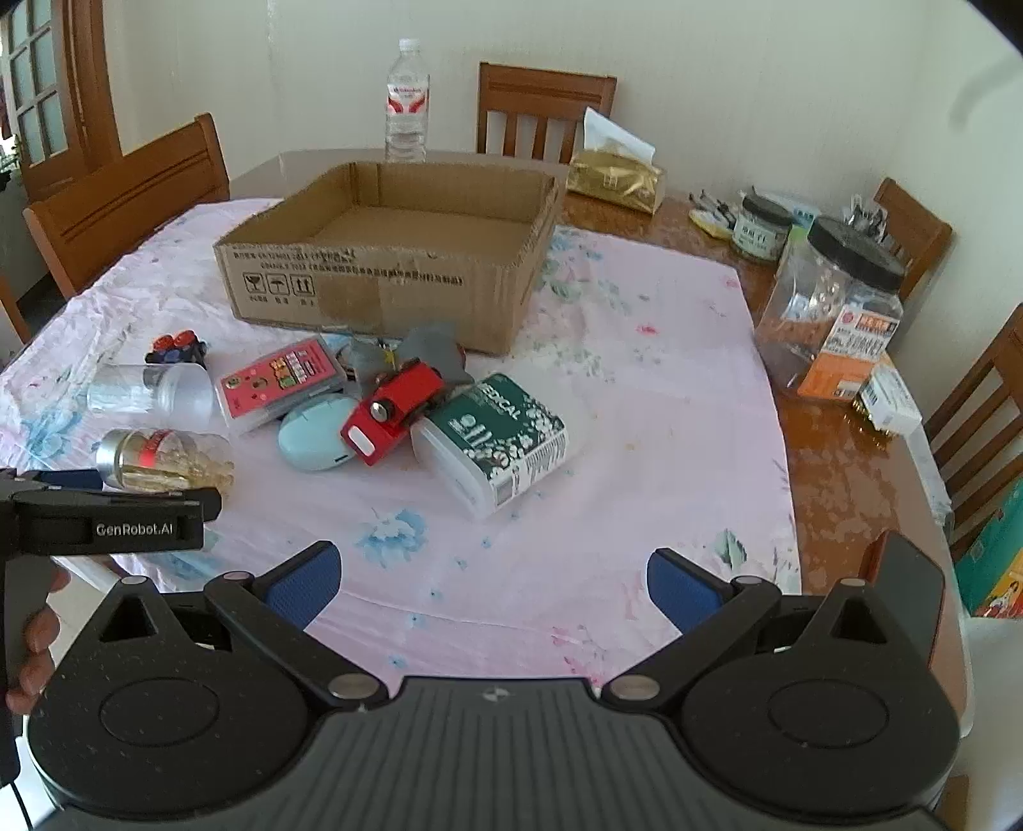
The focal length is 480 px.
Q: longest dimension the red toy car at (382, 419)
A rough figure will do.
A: 6 centimetres
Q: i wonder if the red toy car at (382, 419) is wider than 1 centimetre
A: yes
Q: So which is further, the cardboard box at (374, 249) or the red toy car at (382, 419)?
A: the cardboard box
